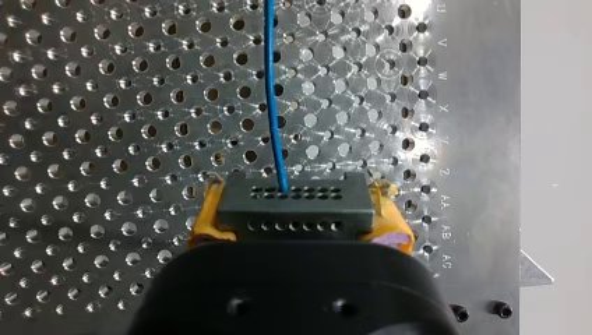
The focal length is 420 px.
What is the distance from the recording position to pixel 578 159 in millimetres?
275

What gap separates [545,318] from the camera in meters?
0.292

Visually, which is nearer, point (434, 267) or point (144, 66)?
point (144, 66)

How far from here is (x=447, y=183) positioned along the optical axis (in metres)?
0.267

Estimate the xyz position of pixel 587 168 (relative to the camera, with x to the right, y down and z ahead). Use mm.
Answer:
(192, -3, 275)

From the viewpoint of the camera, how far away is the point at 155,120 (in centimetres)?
25.5

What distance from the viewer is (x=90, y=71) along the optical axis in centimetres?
25.0

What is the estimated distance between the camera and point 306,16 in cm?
24.9

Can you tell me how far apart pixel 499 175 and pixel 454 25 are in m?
0.097

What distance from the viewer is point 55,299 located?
271 mm

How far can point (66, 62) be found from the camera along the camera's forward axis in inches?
9.80

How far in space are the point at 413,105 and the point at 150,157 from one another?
16.6cm

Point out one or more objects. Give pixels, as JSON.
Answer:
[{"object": "blue cable", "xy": [271, 90]}, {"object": "black connector", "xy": [292, 203]}]

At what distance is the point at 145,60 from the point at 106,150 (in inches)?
2.35

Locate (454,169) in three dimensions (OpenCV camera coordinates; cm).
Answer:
(10.1, -0.2, 26.6)

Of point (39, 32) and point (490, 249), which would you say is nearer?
point (39, 32)

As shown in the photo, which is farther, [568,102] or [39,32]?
[568,102]
